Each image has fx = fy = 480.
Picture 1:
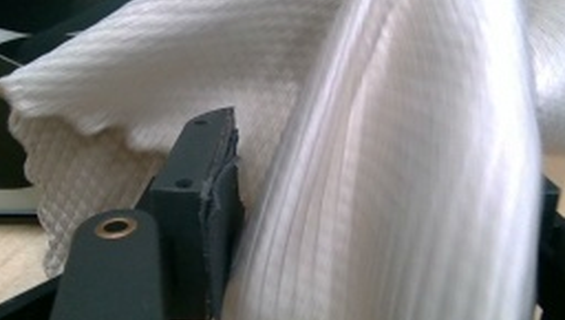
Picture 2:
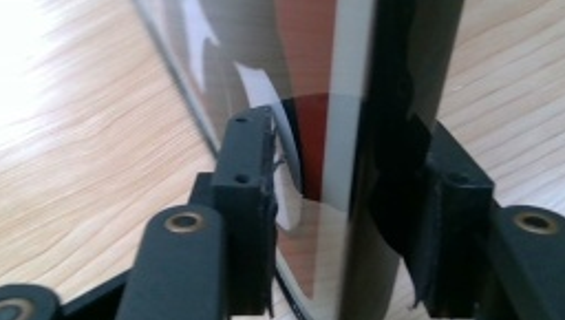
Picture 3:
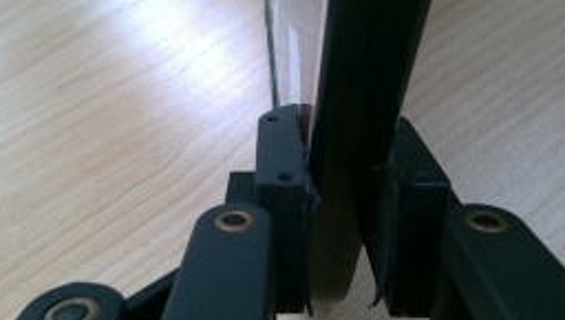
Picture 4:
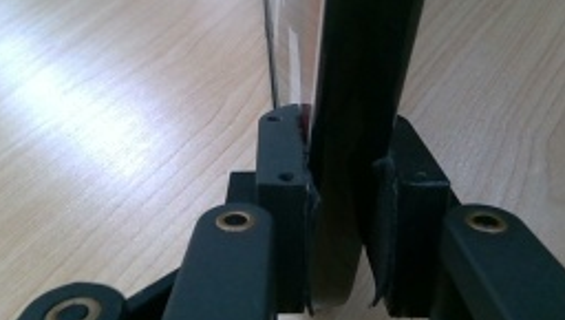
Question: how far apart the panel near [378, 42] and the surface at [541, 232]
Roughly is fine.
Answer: Approx. 9 cm.

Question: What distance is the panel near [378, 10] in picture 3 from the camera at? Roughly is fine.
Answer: Approx. 7 cm.

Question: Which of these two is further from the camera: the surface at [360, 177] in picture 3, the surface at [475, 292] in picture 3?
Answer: The surface at [360, 177] in picture 3.

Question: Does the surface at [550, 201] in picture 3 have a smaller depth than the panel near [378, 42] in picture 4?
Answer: No.

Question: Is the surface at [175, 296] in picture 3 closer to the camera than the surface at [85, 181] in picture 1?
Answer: Yes.

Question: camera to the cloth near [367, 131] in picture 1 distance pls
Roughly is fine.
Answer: Approx. 8 cm.

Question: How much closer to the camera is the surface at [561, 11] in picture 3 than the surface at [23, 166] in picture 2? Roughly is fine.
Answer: 4 cm.

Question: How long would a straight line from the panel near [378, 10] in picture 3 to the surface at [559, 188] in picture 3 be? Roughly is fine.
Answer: Approx. 10 cm.

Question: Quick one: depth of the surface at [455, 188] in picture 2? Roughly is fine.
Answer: Approx. 7 cm.

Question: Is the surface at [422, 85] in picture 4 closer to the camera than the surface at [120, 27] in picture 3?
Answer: Yes.

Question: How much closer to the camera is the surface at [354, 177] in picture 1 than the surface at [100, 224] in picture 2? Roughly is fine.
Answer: 10 cm.

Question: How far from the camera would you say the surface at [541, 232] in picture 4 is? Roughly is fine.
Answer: Approx. 13 cm.

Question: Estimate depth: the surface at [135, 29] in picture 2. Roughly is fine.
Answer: Approx. 27 cm.

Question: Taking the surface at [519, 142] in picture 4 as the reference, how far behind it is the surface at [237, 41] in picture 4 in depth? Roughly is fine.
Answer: Approx. 9 cm.

